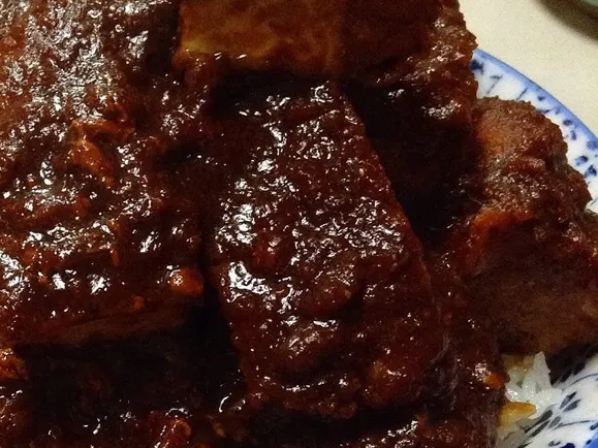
The range from the camera to the miso katsu piece at [315, 257] is 11 inches.
The estimated depth of the glazed pork cutlet at [86, 167] from the camera is 11 inches.
The 3D distance between the spot at [373, 294] and the spot at [597, 334] comes to 2 inches.
As the crow flies, the spot at [42, 183] to the spot at [410, 292] is 3 inches.
From where the picture was taken, the spot at [597, 334] is about 11 inches away.
The spot at [42, 183] lies at roughly 11 inches from the camera.
